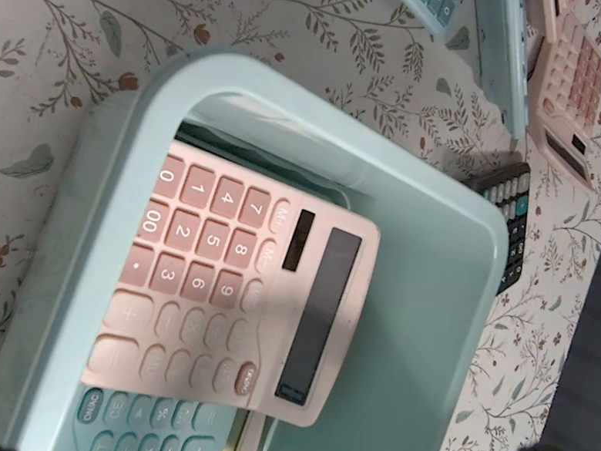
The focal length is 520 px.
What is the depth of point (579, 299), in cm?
64.3
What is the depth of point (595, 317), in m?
0.718
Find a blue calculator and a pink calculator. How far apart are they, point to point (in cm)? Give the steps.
Blue calculator: at (140, 442), depth ≈ 28.5 cm
Pink calculator: at (243, 285), depth ≈ 27.6 cm
Gap in the image plane ≈ 10.0 cm
Depth gap = 28.5 − 27.6 = 0.9 cm
Straight-line distance = √(gap in the image plane² + depth gap²) = √(10.0² + 0.9²) = 10.0 cm
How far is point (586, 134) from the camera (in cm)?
53.5
